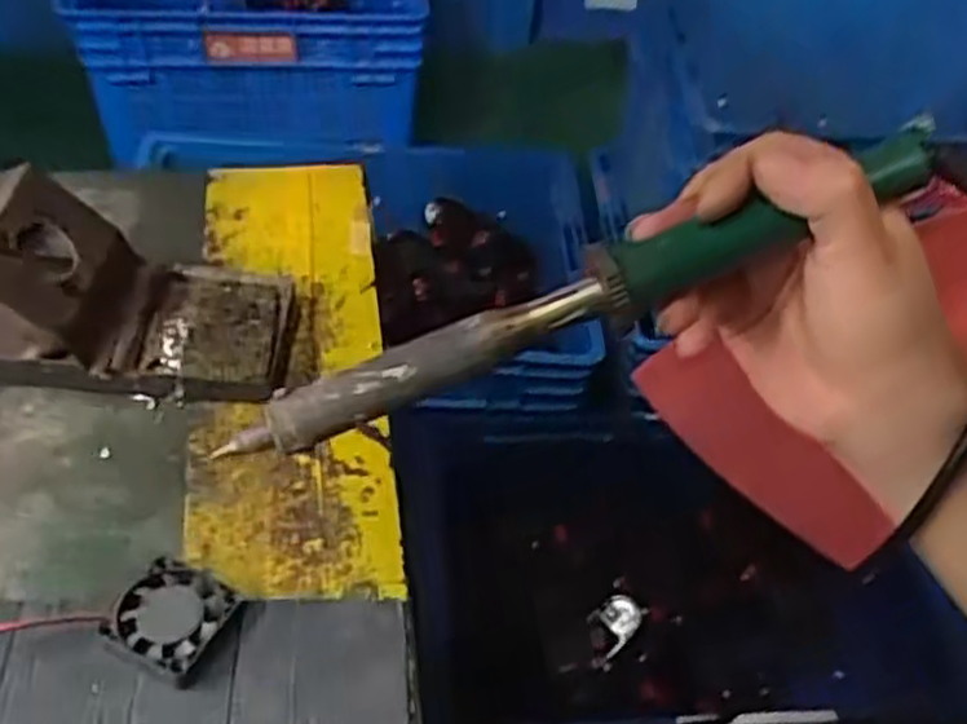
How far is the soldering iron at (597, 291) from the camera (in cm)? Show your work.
Opposite edges: (214, 451), (931, 159)
Actual size across the line of sight ≈ 26.5 cm
Size in the image = √((931 − 214)² + (451 − 159)²) = 774 px
Focal length ≈ 950 px
Depth = focal length × actual size ÷ size in the image = 950 × 26.5 ÷ 774 = 32.5 cm
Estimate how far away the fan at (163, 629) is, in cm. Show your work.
Opposite edges: (206, 570), (136, 662)
Actual size across the line of sight ≈ 4.4 cm
Size in the image = √((206 − 136)² + (662 − 570)²) = 116 px
Depth = focal length × actual size ÷ size in the image = 950 × 4.4 ÷ 116 = 36.0 cm
